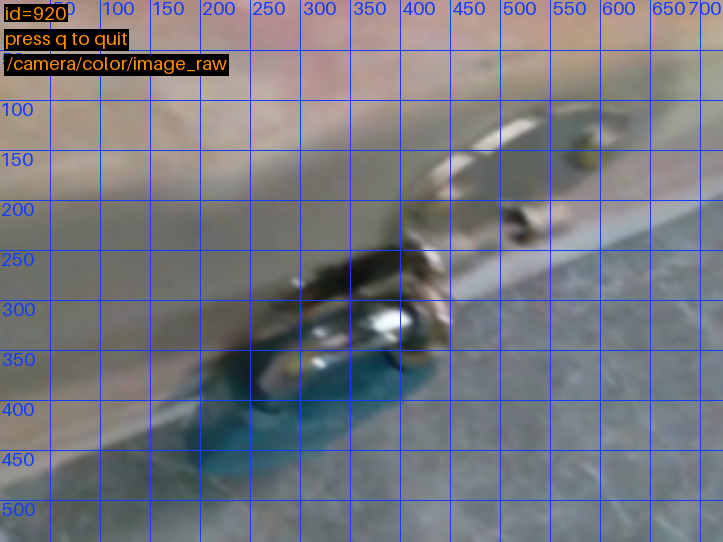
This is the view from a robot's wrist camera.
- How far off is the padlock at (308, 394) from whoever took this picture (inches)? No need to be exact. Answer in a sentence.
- It's roughly 4 in from the lens.
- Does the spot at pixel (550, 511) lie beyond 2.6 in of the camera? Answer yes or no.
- Yes
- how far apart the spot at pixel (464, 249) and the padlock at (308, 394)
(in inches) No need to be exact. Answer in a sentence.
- I'd say 1 in.
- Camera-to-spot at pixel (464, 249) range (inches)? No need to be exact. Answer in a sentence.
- The spot at pixel (464, 249) sits about 3 in away.
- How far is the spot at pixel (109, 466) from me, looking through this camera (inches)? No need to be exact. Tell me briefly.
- 5 in from the camera.
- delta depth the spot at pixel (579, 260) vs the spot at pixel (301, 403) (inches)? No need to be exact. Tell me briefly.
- 3 in, approximately.
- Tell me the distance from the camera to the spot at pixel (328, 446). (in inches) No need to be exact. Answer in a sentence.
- I'd say 5 in.
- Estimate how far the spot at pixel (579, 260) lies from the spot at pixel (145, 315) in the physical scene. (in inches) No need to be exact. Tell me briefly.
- approx 5 in
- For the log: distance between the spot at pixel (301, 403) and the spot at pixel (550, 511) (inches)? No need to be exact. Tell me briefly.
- Close to 3 in.
